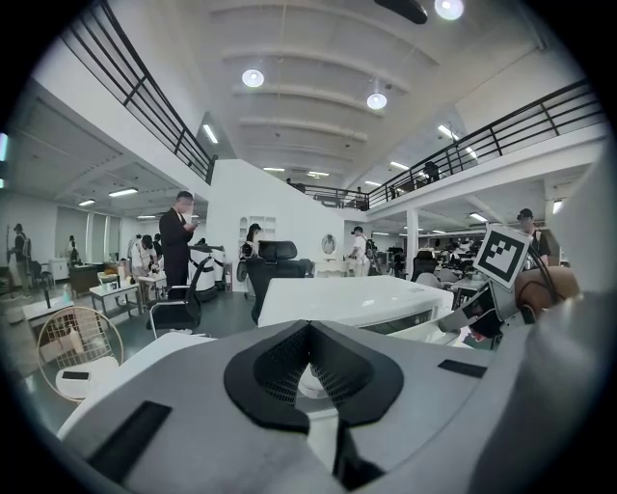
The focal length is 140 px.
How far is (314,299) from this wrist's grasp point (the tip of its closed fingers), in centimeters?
18.0

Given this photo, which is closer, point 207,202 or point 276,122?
point 207,202

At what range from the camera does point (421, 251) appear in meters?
2.638

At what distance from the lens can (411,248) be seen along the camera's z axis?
3.743 metres

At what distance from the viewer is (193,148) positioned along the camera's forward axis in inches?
106.08

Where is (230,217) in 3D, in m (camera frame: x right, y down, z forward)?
(-2.131, -0.813, 3.692)

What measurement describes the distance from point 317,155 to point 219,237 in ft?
20.221

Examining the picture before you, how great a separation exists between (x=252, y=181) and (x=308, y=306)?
4412 millimetres

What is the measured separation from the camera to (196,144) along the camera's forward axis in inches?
109.84

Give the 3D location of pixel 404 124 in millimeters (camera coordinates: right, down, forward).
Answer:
(3262, -4152, 3516)

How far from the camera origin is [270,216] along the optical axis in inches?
153.01

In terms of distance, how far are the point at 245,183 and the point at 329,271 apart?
137.40 inches

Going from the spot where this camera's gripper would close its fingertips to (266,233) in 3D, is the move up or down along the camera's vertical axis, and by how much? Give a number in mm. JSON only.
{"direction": "up", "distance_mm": 433}

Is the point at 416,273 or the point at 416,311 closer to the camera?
the point at 416,311

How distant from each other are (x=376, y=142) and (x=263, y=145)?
508.8 cm

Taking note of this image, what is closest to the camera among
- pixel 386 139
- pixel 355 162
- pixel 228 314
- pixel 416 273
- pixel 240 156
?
pixel 228 314

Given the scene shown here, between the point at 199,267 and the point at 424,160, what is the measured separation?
5606 mm

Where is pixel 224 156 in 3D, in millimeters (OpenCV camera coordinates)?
(-3904, -4198, 5565)

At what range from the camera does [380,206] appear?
199.95 inches

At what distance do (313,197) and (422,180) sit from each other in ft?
13.437

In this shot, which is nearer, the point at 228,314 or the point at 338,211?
the point at 228,314

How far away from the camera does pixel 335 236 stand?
4462 mm

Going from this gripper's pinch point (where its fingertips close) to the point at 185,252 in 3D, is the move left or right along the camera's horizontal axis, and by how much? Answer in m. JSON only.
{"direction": "left", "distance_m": 1.548}

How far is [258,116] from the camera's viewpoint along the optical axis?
171.06 inches

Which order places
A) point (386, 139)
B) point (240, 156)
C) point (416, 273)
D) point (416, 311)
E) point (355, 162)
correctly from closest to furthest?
point (416, 311) < point (416, 273) < point (386, 139) < point (240, 156) < point (355, 162)

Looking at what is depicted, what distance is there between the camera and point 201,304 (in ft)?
7.842

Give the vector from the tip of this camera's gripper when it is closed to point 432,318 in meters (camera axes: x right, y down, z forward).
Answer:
(0.269, 0.108, 0.137)
